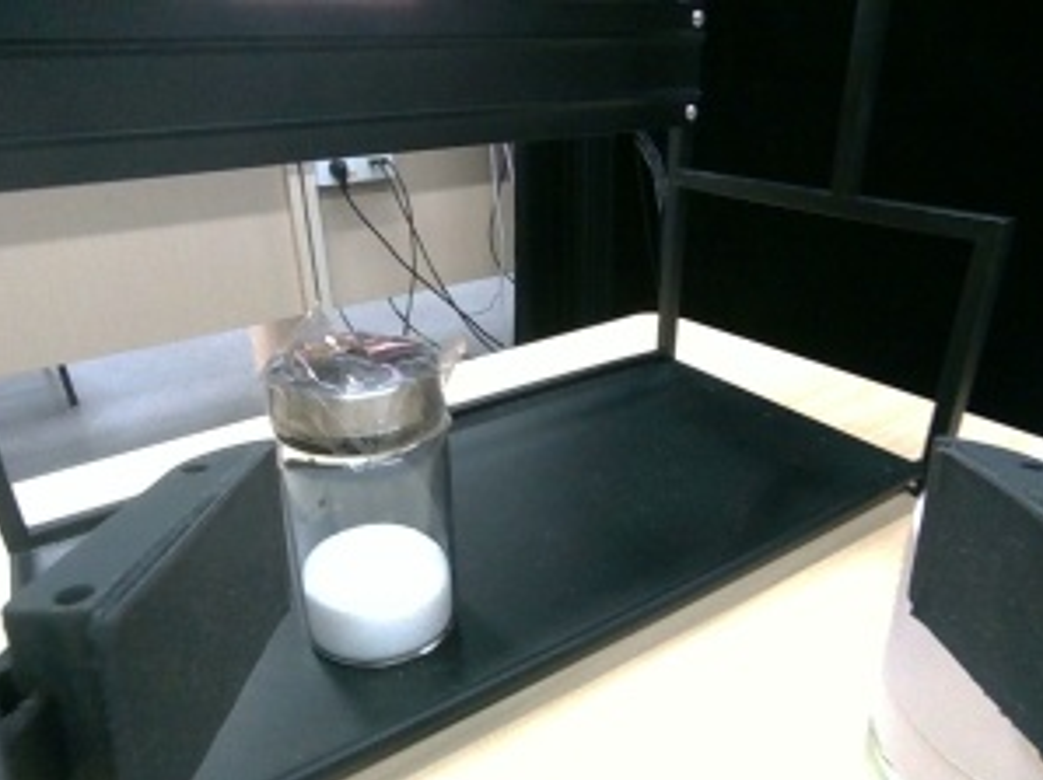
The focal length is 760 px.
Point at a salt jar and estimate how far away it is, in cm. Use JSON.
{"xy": [362, 421], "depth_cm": 22.7}
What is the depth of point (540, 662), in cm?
26.5
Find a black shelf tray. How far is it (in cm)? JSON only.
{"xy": [645, 480], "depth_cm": 38.3}
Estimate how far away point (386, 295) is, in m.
1.785
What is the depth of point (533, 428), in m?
0.437
